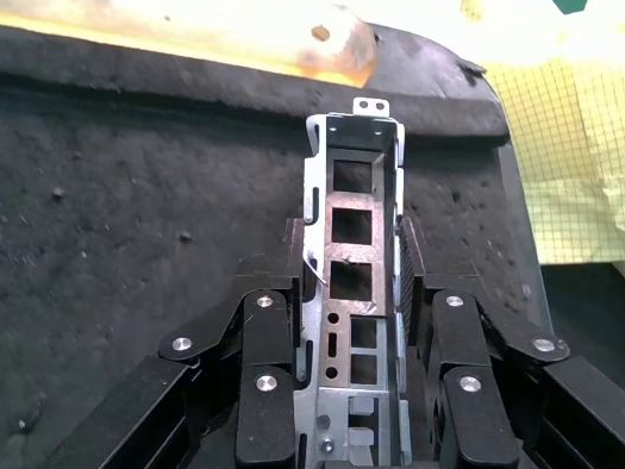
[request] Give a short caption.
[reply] Gripper at a slotted metal bracket
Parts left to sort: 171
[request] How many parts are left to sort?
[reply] 171 parts
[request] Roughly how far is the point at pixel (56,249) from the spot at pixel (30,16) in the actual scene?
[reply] ~9.3 cm
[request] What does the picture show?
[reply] A black two-fingered gripper is around a long silver metal bracket with rectangular cutouts, above a dark, worn surface.
